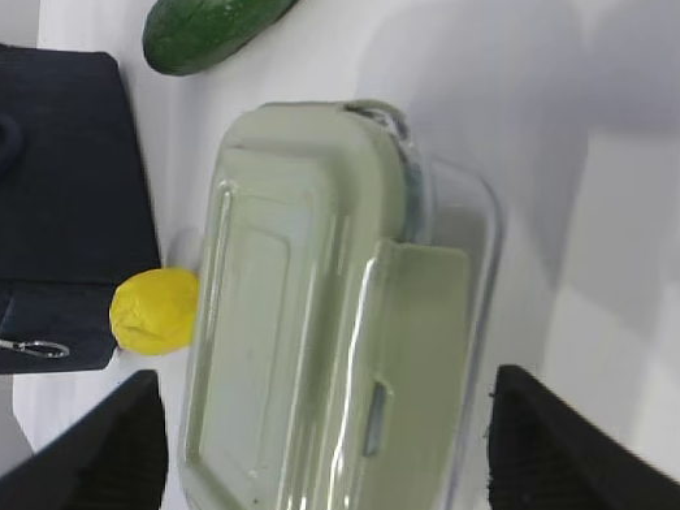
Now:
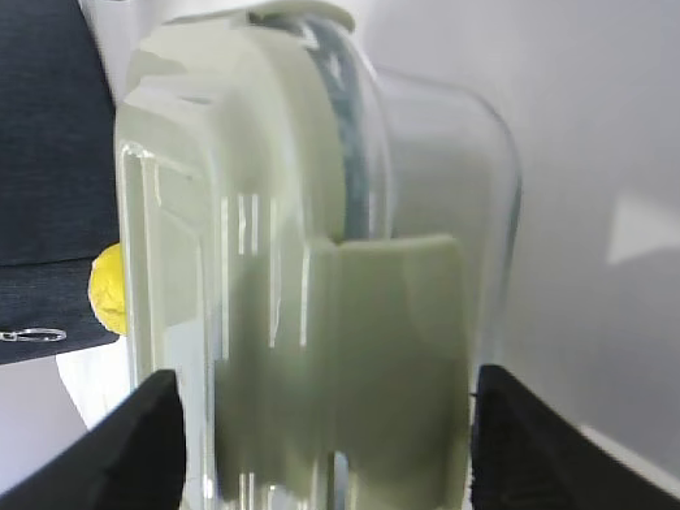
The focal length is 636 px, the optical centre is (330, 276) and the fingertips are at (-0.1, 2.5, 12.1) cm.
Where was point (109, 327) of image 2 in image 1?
[124, 344]
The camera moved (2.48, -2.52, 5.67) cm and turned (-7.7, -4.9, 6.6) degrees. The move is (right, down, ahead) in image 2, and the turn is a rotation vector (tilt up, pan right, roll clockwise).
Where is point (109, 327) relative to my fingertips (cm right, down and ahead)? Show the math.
Same point in image 1: (124, 344)
Lens distortion: small
With the camera's turn undone = (124, 344) rotated by (7.7, 4.9, -6.6) degrees = (188, 277)
Disparity in x = 188 − 109 = 79 px
Pixels from centre = 188 − 330 = -142 px
Depth = (focal length × move right − pixels from centre × move ahead) ÷ disparity = (636 × 2.48 − (-142) × 5.67) ÷ 79 = (1577.28 − (-805.14)) ÷ 79 = 2382.42 ÷ 79 = 30.2 cm
Right of the camera = (x − centre x) × depth ÷ focal length = (109 − 330) × 30.2 ÷ 636 = -10.5 cm
Down from the camera = (y − centre y) × depth ÷ focal length = (327 − 276) × 30.2 ÷ 636 = 2.4 cm
Offset = (right, down, depth) − fingertips = (-10.5, 2.4, 30.2) − (-0.1, 2.5, 12.1) = (-10.4, -0.1, 18.1) cm
Between the fingers? no
